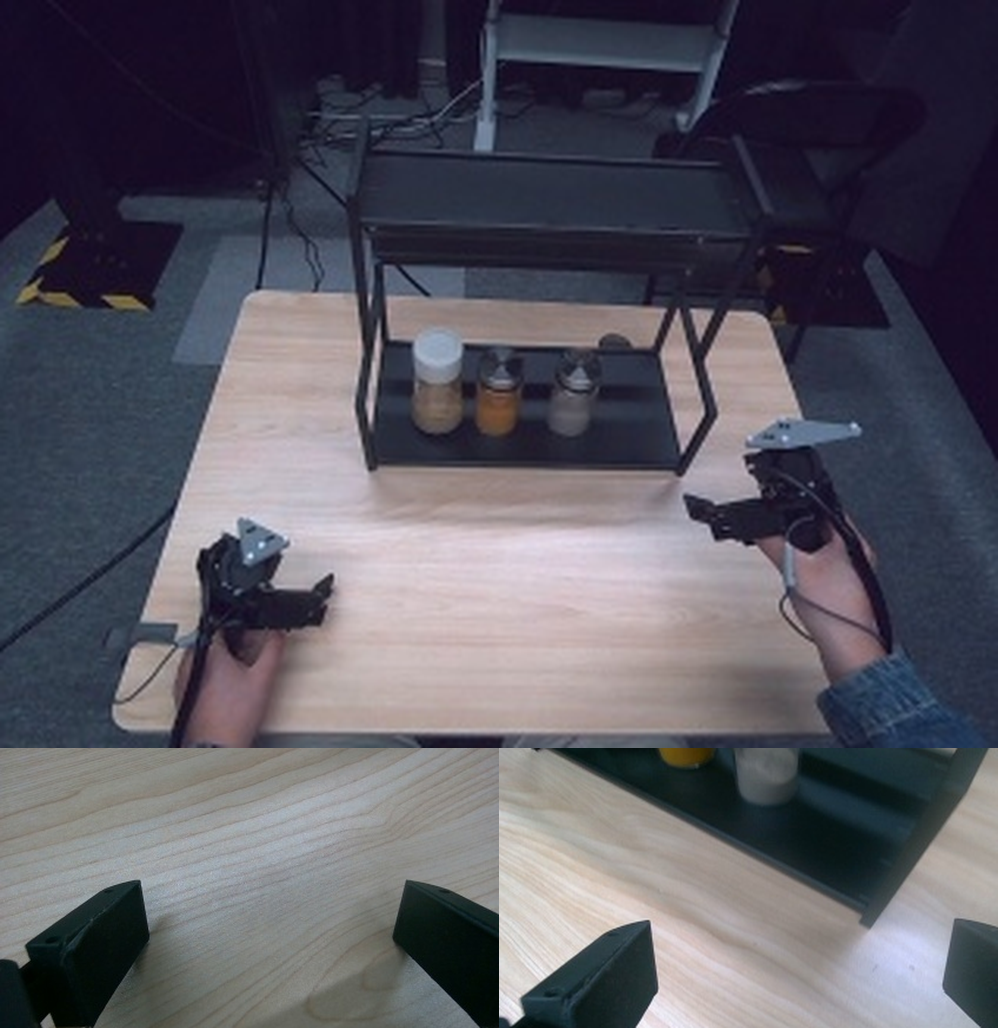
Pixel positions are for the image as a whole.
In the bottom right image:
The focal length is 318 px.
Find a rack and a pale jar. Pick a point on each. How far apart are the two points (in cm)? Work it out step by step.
Rack: at (840, 844), depth ~ 29.6 cm
Pale jar: at (766, 769), depth ~ 28.3 cm
Offset across the image ~ 9.5 cm
Depth offset = 29.6 - 28.3 = 1.3 cm
Distance = sqrt(offset across the image**2 + depth offset**2) = sqrt(9.5**2 + 1.3**2) = 9.6 cm
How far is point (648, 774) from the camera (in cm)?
33.7
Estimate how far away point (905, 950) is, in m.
0.252
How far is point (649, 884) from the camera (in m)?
0.286
